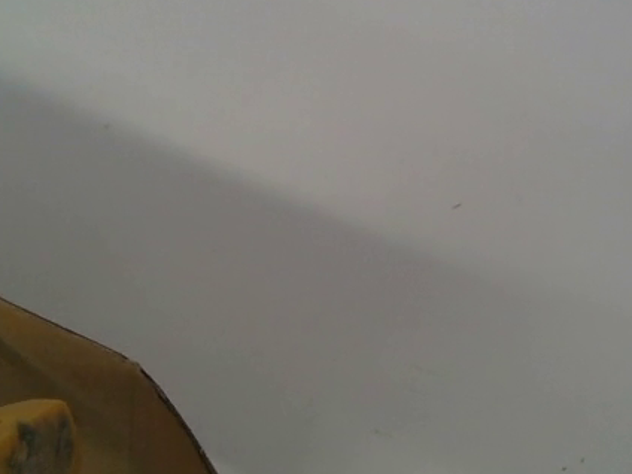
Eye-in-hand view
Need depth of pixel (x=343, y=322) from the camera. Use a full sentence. From the lens, pixel (x=343, y=322) is about 264 millimetres away.
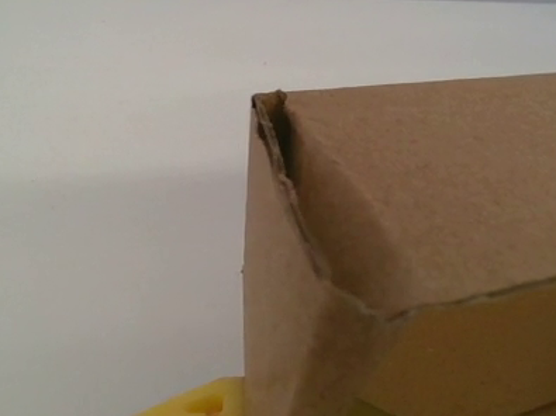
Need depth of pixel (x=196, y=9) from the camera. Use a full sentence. From the lens, pixel (x=196, y=9) is about 449 millimetres away.
